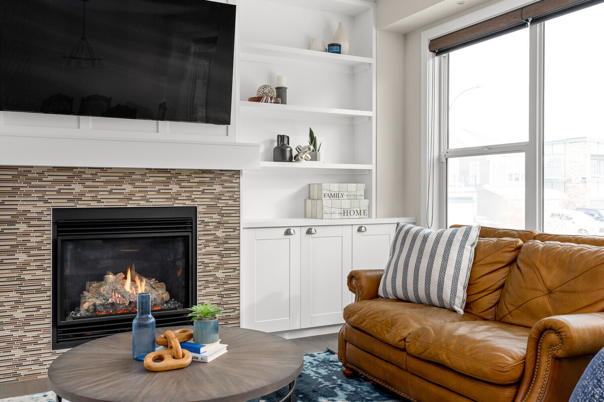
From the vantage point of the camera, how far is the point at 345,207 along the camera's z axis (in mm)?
3999

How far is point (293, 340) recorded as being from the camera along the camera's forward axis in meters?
3.79

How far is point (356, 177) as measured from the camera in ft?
14.2

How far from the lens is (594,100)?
2.94m

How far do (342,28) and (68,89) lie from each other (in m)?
2.29

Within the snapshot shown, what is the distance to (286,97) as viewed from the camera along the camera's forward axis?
402 cm

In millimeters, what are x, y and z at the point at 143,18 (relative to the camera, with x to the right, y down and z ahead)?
(-1039, -1201, 3144)

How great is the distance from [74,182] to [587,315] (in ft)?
9.28

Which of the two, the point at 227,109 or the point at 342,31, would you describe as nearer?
the point at 227,109

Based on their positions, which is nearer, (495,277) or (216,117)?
(495,277)

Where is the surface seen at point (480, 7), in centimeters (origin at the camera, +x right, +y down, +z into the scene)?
(132, -144, 364)

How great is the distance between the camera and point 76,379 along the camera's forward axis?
1662 mm

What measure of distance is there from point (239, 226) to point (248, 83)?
1229 mm

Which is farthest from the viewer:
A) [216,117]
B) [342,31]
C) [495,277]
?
[342,31]

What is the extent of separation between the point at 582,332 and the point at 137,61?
285 centimetres

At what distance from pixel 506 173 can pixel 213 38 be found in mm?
2283

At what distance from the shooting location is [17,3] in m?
2.83

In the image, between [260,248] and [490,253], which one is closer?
[490,253]

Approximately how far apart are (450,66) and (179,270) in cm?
269

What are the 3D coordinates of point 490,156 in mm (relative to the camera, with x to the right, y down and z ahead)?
(1397, -329, 3651)

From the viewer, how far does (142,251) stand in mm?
3297

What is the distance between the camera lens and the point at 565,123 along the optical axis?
10.2 ft

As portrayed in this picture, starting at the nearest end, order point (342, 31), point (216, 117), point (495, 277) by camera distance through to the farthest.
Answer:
point (495, 277) < point (216, 117) < point (342, 31)
